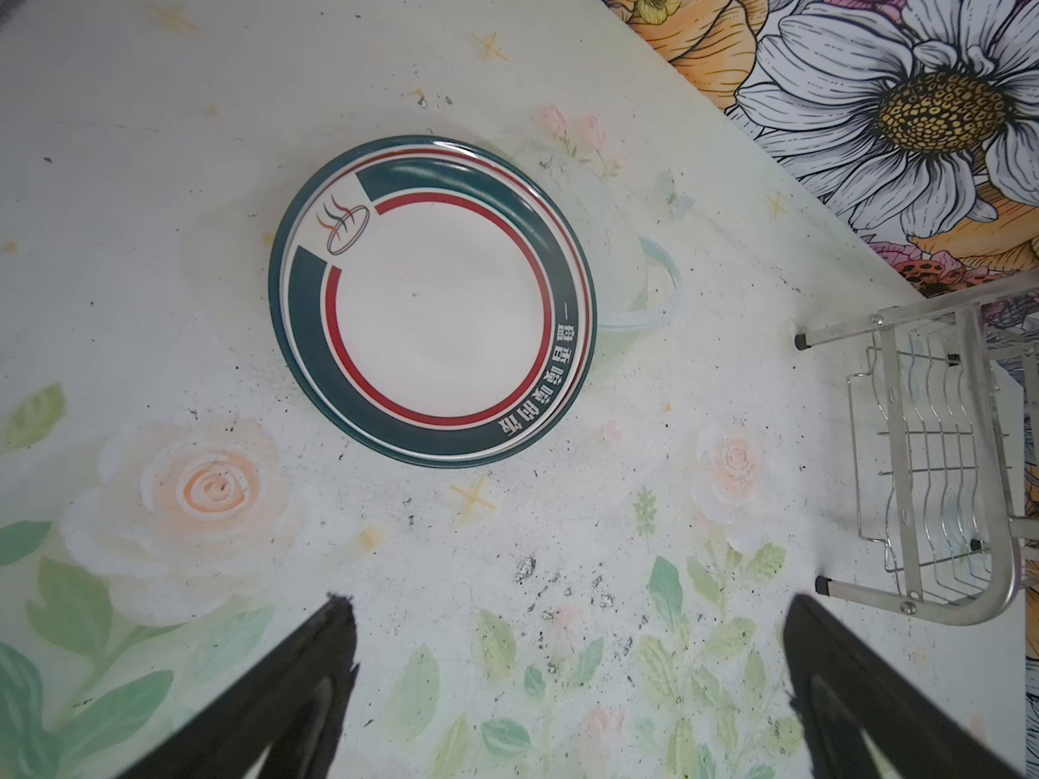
1. If this photo were printed on thin paper and viewed from the back against a light, which side would the dish rack @ 967,550 be on, left or right?
left
2. Using clock directions with 12 straight ahead, is the dish rack @ 967,550 nearer 3 o'clock or 9 o'clock for someone behind the camera facing the same way?
3 o'clock
